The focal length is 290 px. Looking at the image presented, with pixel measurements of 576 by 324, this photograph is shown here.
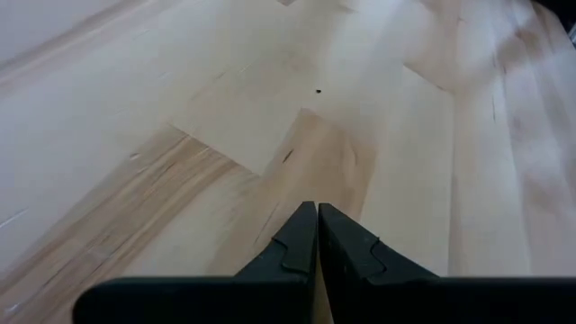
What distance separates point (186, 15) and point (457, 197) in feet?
0.546

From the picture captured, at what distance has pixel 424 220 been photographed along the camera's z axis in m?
0.131

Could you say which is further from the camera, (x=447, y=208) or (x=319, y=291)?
(x=447, y=208)

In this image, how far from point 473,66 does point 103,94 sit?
0.267 m

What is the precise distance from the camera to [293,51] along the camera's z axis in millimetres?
164

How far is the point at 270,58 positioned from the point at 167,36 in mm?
50

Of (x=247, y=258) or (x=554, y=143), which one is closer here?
(x=247, y=258)

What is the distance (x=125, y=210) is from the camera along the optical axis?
3.54 inches

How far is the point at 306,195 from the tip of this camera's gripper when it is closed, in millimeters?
10

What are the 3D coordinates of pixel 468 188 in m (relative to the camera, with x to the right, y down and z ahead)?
(0.095, 0.013, 0.154)

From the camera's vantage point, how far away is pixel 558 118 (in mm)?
246

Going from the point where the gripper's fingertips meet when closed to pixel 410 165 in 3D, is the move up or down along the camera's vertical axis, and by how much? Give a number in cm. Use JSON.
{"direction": "up", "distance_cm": 1.9}

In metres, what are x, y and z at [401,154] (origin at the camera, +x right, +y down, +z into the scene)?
(0.057, -0.005, 0.150)

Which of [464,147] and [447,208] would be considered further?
[464,147]

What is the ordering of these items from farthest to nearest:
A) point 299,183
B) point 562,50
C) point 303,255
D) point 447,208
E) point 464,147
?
point 562,50, point 464,147, point 447,208, point 299,183, point 303,255

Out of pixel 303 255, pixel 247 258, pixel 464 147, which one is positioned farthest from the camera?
pixel 464 147

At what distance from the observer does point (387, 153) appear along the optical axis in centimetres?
14.6

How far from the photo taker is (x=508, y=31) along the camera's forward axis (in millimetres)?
330

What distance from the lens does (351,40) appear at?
7.59 inches

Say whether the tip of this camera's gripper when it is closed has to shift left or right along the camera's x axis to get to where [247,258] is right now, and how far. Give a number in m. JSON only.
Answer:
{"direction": "left", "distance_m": 0.024}

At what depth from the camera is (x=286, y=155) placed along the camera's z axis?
0.404 feet

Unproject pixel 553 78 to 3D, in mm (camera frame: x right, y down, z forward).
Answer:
(269, -88, 295)

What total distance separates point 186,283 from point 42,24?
0.138 m

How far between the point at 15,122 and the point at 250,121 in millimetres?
78

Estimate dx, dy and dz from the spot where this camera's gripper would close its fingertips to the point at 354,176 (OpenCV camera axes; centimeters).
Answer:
(1.8, -1.4, 2.0)

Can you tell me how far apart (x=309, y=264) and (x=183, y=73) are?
0.103 m

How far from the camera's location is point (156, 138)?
4.19 inches
